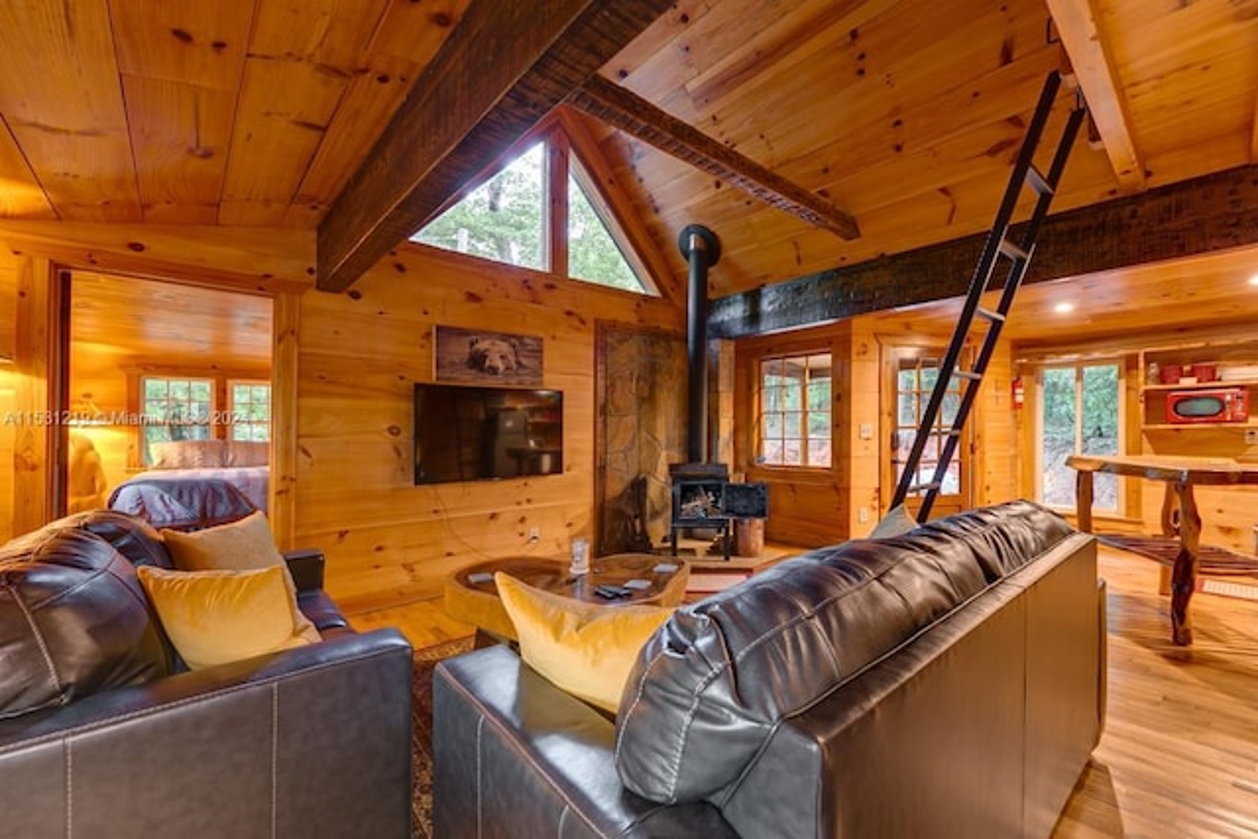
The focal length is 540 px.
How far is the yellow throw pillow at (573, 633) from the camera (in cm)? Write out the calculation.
Edges: (493, 577), (672, 615)
True size ≈ 36.5 cm
Apparent size = sqrt((672 - 493)^2 + (615 - 577)^2) = 183 px
Depth = focal length * true size / apparent size = 540 * 36.5 / 183 = 107.7 cm
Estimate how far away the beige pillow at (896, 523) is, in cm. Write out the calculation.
Edges: (869, 536), (911, 514)
True size ≈ 16.6 cm
Apparent size = sqrt((911 - 869)^2 + (536 - 514)^2) = 47 px
Depth = focal length * true size / apparent size = 540 * 16.6 / 47 = 190.7 cm
